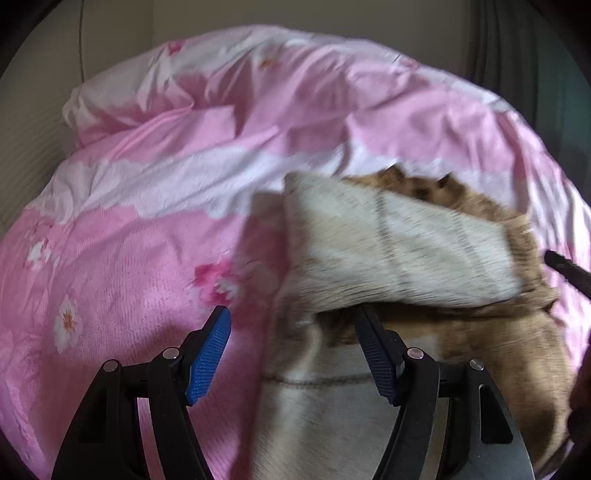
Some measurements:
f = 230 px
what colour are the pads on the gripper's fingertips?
blue
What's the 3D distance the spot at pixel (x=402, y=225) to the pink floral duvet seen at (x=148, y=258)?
~8.7 inches.
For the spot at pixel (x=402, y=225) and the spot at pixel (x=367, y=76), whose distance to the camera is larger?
The spot at pixel (x=367, y=76).
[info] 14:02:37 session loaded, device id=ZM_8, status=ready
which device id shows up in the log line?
the device id is ZM_8.
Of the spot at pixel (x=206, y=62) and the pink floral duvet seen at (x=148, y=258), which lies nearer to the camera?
The pink floral duvet seen at (x=148, y=258).
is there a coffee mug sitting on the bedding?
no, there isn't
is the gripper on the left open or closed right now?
open
